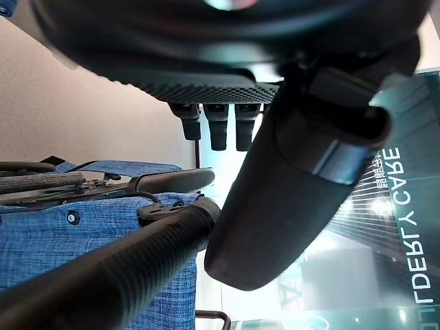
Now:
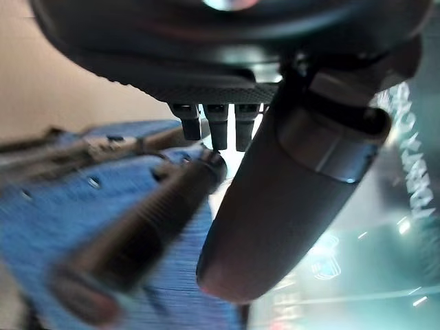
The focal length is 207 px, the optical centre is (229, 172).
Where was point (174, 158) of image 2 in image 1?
[166, 202]
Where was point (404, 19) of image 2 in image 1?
on the gripper
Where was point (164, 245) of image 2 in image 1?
on the gripper
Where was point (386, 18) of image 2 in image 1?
on the gripper
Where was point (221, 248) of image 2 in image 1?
on the gripper
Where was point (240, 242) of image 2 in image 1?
on the gripper
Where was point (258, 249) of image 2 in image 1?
on the gripper
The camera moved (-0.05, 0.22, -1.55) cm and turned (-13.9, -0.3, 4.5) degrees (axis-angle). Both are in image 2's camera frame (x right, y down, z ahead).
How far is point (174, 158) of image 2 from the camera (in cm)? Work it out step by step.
Same point in image 1: (166, 202)
Lens distortion: small
With the camera's turn undone = (166, 202) rotated by (13.9, 0.3, -4.5) degrees = (168, 156)
Parallax in x = 168 - 174 = -6 px, too small to triangulate
Depth ≈ 20.2 cm
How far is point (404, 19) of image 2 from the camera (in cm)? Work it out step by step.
Same point in image 1: it moves with the camera, so can't triangulate
Depth ≈ 3.7 cm
